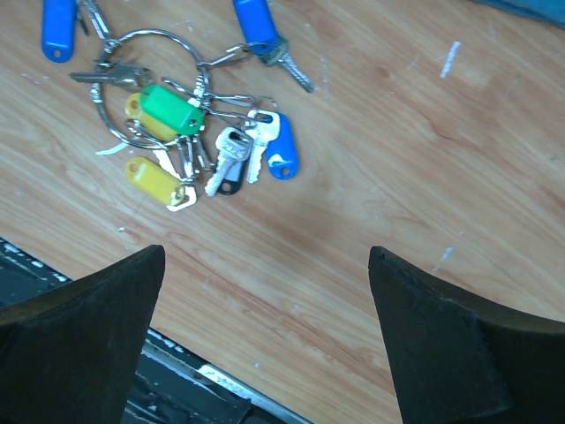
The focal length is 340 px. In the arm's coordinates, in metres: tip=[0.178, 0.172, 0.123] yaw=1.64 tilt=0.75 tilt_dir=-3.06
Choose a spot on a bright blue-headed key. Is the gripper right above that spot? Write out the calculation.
Bright blue-headed key: pixel (59, 22)
Spot straight below the gripper: (272, 217)
Error right in the picture ≈ -0.149 m
Error up in the picture ≈ 0.139 m
Picture right, in the arm's axes = (cos(yaw), sin(yaw)) = (cos(1.64), sin(1.64)) = (-0.069, 0.998)
Picture up, in the arm's axes = (-sin(yaw), cos(yaw)) = (-0.998, -0.069)
Move = error right · picture right + error up · picture up = -0.149 · (-0.069, 0.998) + 0.139 · (-0.998, -0.069) = (-0.128, -0.158) m
New position = tip + move = (0.178, 0.172) + (-0.128, -0.158) = (0.050, 0.014) m
Distance to move = √((-0.128)² + (-0.158)²) = 0.203 m
Lined up (within 0.02 m)? 0.203 ≥ 0.02, so no
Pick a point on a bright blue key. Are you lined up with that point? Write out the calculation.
Bright blue key: pixel (281, 154)
Spot straight below the gripper: (272, 217)
Error right in the picture ≈ 0.006 m
Error up in the picture ≈ 0.047 m
Picture right, in the arm's axes = (cos(yaw), sin(yaw)) = (cos(1.64), sin(1.64)) = (-0.069, 0.998)
Picture up, in the arm's axes = (-sin(yaw), cos(yaw)) = (-0.998, -0.069)
Move = error right · picture right + error up · picture up = 0.006 · (-0.069, 0.998) + 0.047 · (-0.998, -0.069) = (-0.047, 0.003) m
New position = tip + move = (0.178, 0.172) + (-0.047, 0.003) = (0.131, 0.175) m
Distance to move = √((-0.047)² + 0.003²) = 0.047 m
Lined up (within 0.02 m)? 0.047 ≥ 0.02, so no
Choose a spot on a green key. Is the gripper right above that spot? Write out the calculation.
Green key: pixel (160, 102)
Spot straight below the gripper: (272, 217)
Error right in the picture ≈ -0.078 m
Error up in the picture ≈ 0.083 m
Picture right, in the arm's axes = (cos(yaw), sin(yaw)) = (cos(1.64), sin(1.64)) = (-0.069, 0.998)
Picture up, in the arm's axes = (-sin(yaw), cos(yaw)) = (-0.998, -0.069)
Move = error right · picture right + error up · picture up = -0.078 · (-0.069, 0.998) + 0.083 · (-0.998, -0.069) = (-0.077, -0.084) m
New position = tip + move = (0.178, 0.172) + (-0.077, -0.084) = (0.101, 0.088) m
Distance to move = √((-0.077)² + (-0.084)²) = 0.114 m
Lined up (within 0.02 m)? 0.114 ≥ 0.02, so no
